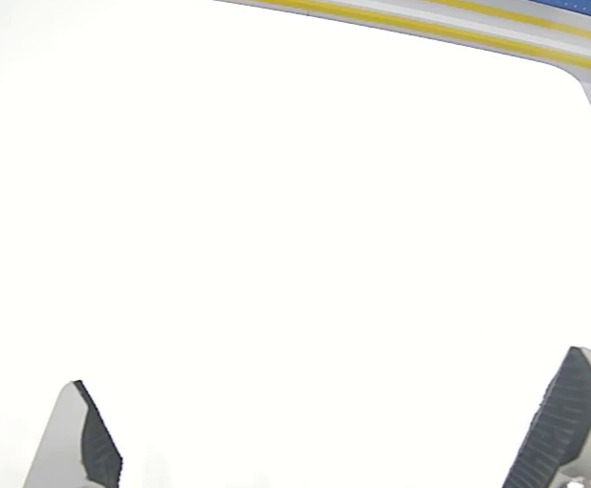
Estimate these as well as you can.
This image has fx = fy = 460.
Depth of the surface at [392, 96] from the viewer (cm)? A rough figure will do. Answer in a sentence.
The surface at [392, 96] sits 40 cm from the camera.
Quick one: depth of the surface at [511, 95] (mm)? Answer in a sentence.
From the lens, the surface at [511, 95] is about 422 mm away.
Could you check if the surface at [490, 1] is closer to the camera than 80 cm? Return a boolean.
false
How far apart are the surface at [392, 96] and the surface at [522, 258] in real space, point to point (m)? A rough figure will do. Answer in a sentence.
The actual distance between the surface at [392, 96] and the surface at [522, 258] is close to 0.18 m.
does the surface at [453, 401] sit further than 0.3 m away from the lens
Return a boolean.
false
